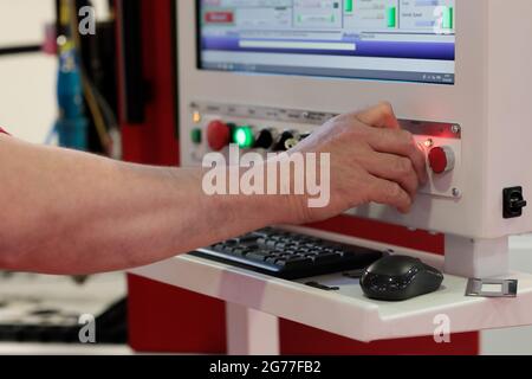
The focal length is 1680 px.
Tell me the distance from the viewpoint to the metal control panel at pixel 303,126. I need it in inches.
Roughly 94.1 inches.
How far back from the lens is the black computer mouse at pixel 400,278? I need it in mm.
2072 millimeters from the camera.
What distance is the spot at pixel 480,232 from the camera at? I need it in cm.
About 214.5 centimeters.
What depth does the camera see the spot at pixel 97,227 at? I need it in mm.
2012 millimeters.
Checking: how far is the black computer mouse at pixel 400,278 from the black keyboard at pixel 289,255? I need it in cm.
Close to 21.9 centimeters.
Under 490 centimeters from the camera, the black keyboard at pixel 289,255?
Yep
